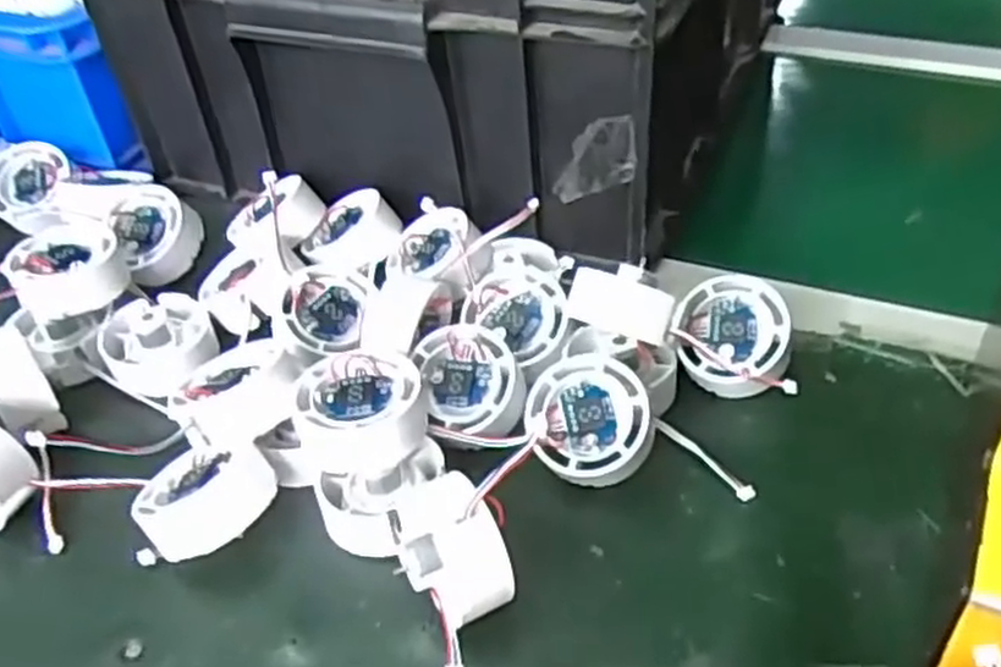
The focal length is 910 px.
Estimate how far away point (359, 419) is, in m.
0.380
